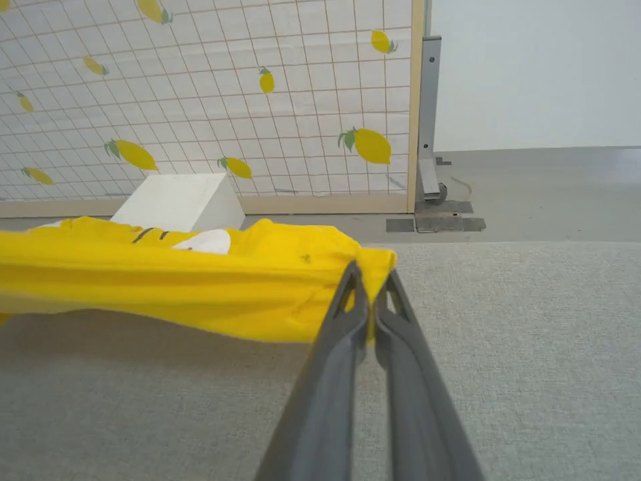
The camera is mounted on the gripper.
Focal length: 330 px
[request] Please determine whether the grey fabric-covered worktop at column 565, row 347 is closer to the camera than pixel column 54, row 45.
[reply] Yep.
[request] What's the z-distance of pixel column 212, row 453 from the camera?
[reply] 20.0 centimeters.
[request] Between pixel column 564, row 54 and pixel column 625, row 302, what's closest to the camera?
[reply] Pixel column 625, row 302.
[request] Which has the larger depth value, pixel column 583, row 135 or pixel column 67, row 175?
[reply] Pixel column 67, row 175.
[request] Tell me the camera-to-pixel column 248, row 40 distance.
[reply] 62.3 centimeters.
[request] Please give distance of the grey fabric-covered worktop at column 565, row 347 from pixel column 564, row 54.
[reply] 74.6 centimeters.
